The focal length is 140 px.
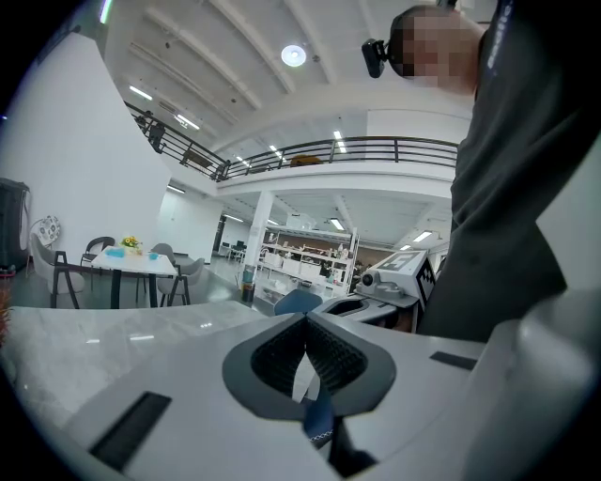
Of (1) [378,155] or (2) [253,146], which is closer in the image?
(1) [378,155]

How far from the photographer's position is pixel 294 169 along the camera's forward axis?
2.68m

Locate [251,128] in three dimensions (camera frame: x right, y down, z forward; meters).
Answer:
(-2.023, -4.487, 4.531)

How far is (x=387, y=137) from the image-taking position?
2.22 metres

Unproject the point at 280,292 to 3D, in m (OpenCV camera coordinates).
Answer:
(-0.426, 0.985, 2.619)

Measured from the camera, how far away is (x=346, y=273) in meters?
2.01

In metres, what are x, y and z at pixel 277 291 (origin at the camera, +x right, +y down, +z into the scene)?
(-0.486, 0.979, 2.650)

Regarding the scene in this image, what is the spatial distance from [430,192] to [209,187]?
17.956 feet

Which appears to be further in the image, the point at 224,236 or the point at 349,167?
the point at 224,236

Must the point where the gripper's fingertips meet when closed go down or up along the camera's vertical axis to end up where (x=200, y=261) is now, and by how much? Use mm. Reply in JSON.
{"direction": "down", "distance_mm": 187}

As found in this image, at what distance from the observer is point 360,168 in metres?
2.03

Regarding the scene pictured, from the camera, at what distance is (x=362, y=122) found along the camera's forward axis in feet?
12.01

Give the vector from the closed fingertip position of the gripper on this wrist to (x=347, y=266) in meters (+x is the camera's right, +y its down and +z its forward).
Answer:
(0.660, 0.311, 1.899)

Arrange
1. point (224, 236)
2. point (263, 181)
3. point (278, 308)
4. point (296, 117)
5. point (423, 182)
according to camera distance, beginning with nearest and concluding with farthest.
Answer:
point (278, 308) → point (423, 182) → point (263, 181) → point (296, 117) → point (224, 236)

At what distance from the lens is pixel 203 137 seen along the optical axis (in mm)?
4977

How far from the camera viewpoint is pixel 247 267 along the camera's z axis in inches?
105.55

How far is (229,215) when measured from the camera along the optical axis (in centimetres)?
552.0

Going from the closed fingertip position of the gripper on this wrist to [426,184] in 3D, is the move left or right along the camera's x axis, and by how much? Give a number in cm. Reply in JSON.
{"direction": "right", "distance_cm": 185.9}

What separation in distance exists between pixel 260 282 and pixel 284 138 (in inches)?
224.32

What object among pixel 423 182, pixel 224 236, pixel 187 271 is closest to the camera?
pixel 187 271

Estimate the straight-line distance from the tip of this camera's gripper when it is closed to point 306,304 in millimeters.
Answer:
1024

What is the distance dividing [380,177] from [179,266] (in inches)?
123.09

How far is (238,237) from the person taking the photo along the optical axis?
6017mm

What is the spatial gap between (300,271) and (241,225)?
4703 millimetres

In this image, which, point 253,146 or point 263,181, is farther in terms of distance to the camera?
point 253,146

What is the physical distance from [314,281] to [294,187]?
5.974 ft

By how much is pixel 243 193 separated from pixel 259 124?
129.06 inches
